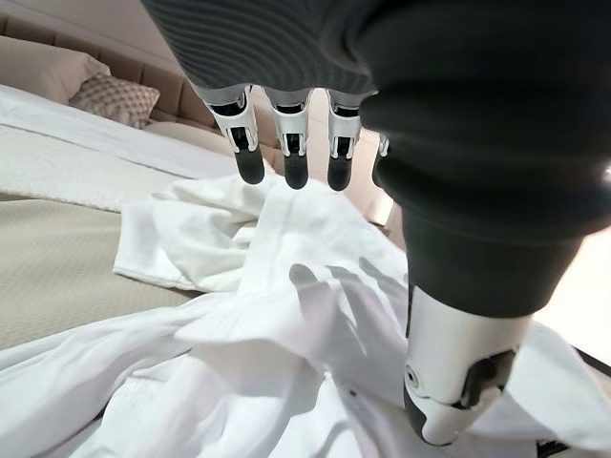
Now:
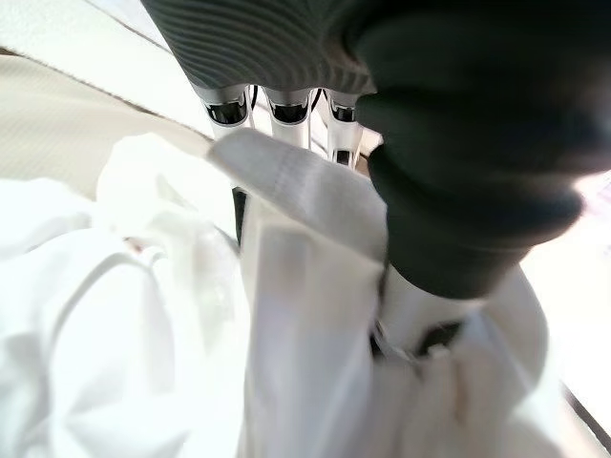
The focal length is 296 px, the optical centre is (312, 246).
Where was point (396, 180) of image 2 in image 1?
on the gripper
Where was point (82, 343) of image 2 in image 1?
out of view
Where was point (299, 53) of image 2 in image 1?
on the gripper
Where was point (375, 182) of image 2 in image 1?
on the gripper
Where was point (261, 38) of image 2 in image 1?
on the gripper
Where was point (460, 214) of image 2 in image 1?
on the gripper
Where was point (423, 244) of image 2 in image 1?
on the gripper
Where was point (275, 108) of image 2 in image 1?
on the gripper
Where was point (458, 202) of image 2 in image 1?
on the gripper
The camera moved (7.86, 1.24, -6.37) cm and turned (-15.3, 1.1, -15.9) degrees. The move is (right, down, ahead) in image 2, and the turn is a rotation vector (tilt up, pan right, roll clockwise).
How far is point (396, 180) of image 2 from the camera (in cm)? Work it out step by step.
Match in image 1: it moves with the camera, so can't triangulate
Depth by eye ~ 6.5 cm
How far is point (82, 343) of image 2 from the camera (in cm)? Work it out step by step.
Match in image 1: out of view, so can't triangulate
Depth by eye ~ 12.3 cm
